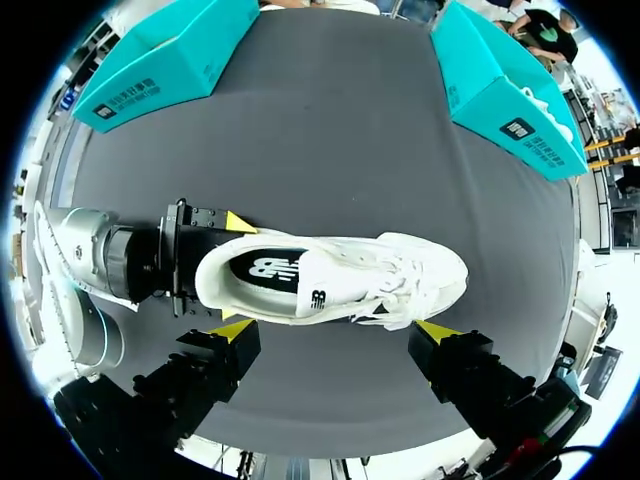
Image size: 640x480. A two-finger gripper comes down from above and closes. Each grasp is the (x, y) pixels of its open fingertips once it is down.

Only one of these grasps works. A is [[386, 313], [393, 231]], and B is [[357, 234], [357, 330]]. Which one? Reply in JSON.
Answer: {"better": "B", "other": "slips"}

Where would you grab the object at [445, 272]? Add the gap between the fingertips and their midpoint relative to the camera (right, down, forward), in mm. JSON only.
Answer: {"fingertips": [[360, 329], [367, 234]], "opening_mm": 90, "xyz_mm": [26, 34, 188]}

